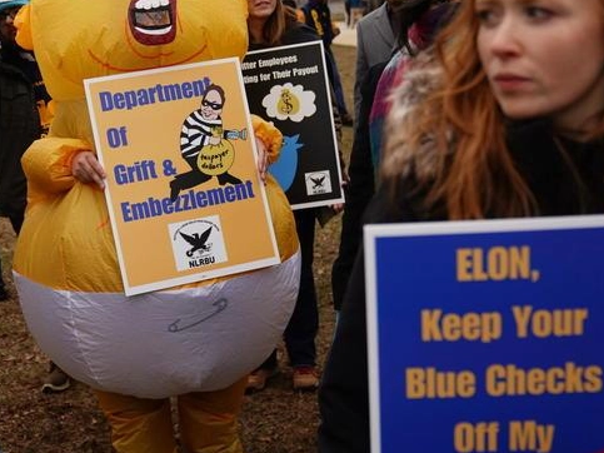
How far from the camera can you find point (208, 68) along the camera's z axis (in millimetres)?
3521

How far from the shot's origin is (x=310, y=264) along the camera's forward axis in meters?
5.16

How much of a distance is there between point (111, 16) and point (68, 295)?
3.13ft

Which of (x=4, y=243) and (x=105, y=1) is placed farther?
(x=4, y=243)

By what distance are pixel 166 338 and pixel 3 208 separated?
2.68 m

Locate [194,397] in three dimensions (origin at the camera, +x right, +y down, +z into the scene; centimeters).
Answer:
(-41, 65, 384)

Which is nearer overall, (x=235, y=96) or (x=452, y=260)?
(x=452, y=260)

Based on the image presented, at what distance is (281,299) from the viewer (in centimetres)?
367

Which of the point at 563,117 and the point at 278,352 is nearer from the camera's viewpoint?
the point at 563,117

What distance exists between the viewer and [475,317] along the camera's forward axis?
154cm

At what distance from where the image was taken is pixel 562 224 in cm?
150

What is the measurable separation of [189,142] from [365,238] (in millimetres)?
2053

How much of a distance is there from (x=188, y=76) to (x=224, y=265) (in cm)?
67

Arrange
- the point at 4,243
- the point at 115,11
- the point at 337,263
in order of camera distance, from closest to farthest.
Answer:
the point at 115,11 → the point at 337,263 → the point at 4,243

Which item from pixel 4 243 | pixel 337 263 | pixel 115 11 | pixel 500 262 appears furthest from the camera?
pixel 4 243

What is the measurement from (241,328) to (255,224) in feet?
1.22

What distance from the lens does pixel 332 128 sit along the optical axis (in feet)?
15.5

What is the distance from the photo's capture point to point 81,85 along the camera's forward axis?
11.5 feet

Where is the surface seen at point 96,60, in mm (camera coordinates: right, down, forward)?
(-698, -564, 3428)

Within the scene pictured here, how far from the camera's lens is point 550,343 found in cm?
155

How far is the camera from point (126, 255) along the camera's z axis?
3374 mm

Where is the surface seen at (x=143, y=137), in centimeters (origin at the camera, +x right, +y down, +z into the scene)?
(-54, -31, 344)

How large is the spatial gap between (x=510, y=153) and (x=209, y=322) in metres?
2.03
